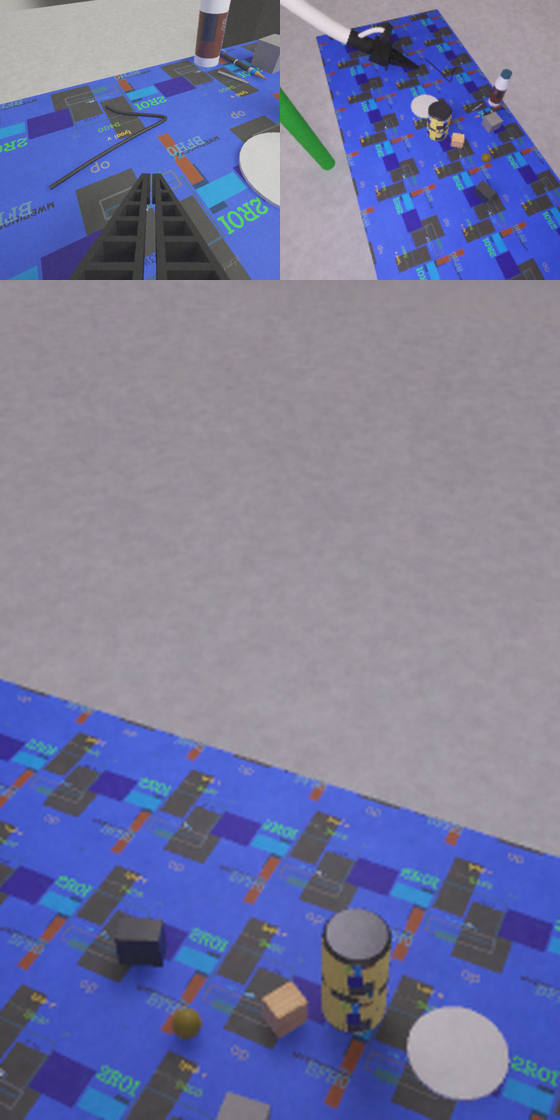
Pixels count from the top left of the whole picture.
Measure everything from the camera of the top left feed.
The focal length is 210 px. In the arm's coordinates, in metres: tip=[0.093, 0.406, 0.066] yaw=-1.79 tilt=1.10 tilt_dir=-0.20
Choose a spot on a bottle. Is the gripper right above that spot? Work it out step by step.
Bottle: pixel (210, 31)
Spot straight below the gripper: (153, 205)
Offset right in the picture ~ 0.088 m
Offset up in the picture ~ 0.252 m
Picture right, in the arm's axes = (cos(yaw), sin(yaw)) = (cos(-1.79), sin(-1.79)) = (-0.217, -0.976)
Picture up, in the arm's axes = (-sin(yaw), cos(yaw)) = (0.976, -0.217)
Move = offset right * picture right + offset up * picture up = 0.088 * (-0.217, -0.976) + 0.252 * (0.976, -0.217) = (0.227, -0.141) m
Goal = tip + move = (0.093, 0.406) + (0.227, -0.141) = (0.320, 0.265) m
Length of the move = sqrt(0.227**2 + (-0.141)**2) = 0.267 m
Lined up (within 0.02 m)? 0.267 >= 0.02, so no
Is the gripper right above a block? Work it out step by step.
Block: pixel (273, 53)
Spot straight below the gripper: (153, 205)
Offset right in the picture ~ 0.185 m
Offset up in the picture ~ 0.231 m
Picture right, in the arm's axes = (cos(yaw), sin(yaw)) = (cos(-1.79), sin(-1.79)) = (-0.217, -0.976)
Picture up, in the arm's axes = (-sin(yaw), cos(yaw)) = (0.976, -0.217)
Move = offset right * picture right + offset up * picture up = 0.185 * (-0.217, -0.976) + 0.231 * (0.976, -0.217) = (0.185, -0.231) m
Goal = tip + move = (0.093, 0.406) + (0.185, -0.231) = (0.278, 0.175) m
Length of the move = sqrt(0.185**2 + (-0.231)**2) = 0.296 m
Lined up (within 0.02 m)? 0.296 >= 0.02, so no
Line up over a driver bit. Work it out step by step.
Driver bit: pixel (233, 77)
Spot straight below the gripper: (153, 205)
Offset right in the picture ~ 0.124 m
Offset up in the picture ~ 0.210 m
Picture right, in the arm's axes = (cos(yaw), sin(yaw)) = (cos(-1.79), sin(-1.79)) = (-0.217, -0.976)
Picture up, in the arm's axes = (-sin(yaw), cos(yaw)) = (0.976, -0.217)
Move = offset right * picture right + offset up * picture up = 0.124 * (-0.217, -0.976) + 0.210 * (0.976, -0.217) = (0.178, -0.167) m
Goal = tip + move = (0.093, 0.406) + (0.178, -0.167) = (0.271, 0.239) m
Length of the move = sqrt(0.178**2 + (-0.167)**2) = 0.244 m
Lined up before moving (within 0.02 m)? 0.244 >= 0.02, so no
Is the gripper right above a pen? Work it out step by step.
Pen: pixel (241, 65)
Spot straight below the gripper: (153, 205)
Offset right in the picture ~ 0.145 m
Offset up in the picture ~ 0.241 m
Picture right, in the arm's axes = (cos(yaw), sin(yaw)) = (cos(-1.79), sin(-1.79)) = (-0.217, -0.976)
Picture up, in the arm's axes = (-sin(yaw), cos(yaw)) = (0.976, -0.217)
Move = offset right * picture right + offset up * picture up = 0.145 * (-0.217, -0.976) + 0.241 * (0.976, -0.217) = (0.204, -0.194) m
Goal = tip + move = (0.093, 0.406) + (0.204, -0.194) = (0.297, 0.212) m
Length of the move = sqrt(0.204**2 + (-0.194)**2) = 0.282 m
Lined up (within 0.02 m)? 0.282 >= 0.02, so no
